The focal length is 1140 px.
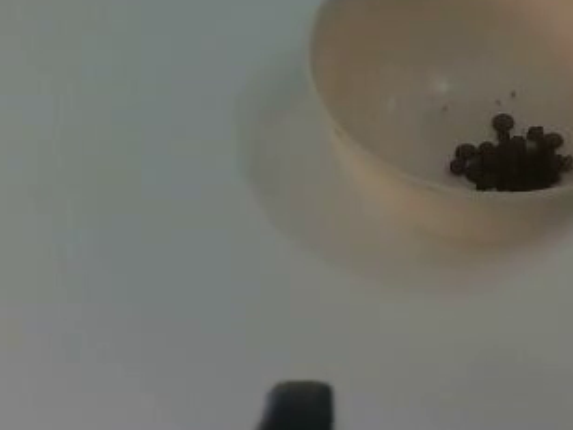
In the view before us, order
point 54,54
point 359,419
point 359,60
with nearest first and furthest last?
point 359,419, point 359,60, point 54,54

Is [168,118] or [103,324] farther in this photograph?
[168,118]

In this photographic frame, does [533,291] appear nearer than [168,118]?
Yes

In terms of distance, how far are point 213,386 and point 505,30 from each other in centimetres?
20.8

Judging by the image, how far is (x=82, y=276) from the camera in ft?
1.55

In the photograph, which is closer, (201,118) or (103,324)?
(103,324)

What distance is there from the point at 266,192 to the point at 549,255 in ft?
0.40

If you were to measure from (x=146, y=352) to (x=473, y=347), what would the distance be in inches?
5.04

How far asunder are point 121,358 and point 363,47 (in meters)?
0.17

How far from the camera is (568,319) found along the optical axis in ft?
1.50

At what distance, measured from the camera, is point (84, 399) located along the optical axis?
17.33 inches

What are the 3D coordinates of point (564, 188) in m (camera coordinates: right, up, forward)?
(0.100, 0.009, 0.410)

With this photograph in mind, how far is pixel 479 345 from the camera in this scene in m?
0.45

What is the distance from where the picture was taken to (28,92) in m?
0.53

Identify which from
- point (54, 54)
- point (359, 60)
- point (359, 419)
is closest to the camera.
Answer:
point (359, 419)

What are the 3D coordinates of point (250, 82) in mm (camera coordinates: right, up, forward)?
(-17, 62, 535)

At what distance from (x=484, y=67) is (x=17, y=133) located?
215 millimetres

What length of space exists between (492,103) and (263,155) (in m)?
0.11

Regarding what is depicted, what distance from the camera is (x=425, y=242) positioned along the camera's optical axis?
1.574ft

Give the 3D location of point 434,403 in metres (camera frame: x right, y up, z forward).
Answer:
(0.056, -0.071, 0.436)

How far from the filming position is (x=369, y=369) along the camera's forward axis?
1.460ft

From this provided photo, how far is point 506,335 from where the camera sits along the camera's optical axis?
0.45 metres

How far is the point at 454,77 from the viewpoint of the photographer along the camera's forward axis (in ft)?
1.71
